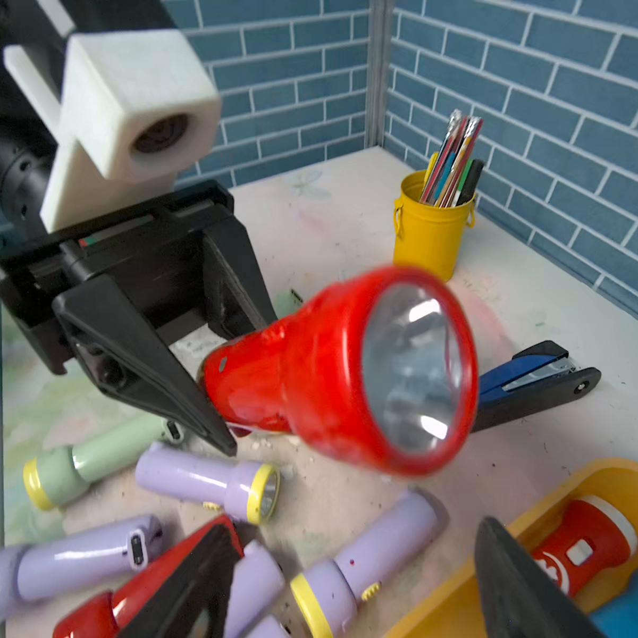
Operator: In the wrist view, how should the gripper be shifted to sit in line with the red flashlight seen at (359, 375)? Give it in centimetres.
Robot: 0.2 centimeters to the right and 5.1 centimeters up should do it.
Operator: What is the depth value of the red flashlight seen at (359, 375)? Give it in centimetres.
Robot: Depth: 6.6 centimeters.
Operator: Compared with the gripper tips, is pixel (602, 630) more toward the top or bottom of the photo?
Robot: Pixel (602, 630) is nearer the bottom of the photo than the gripper tips.
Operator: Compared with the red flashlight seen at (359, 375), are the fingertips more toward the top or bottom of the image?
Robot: The fingertips are nearer the bottom of the image than the red flashlight seen at (359, 375).
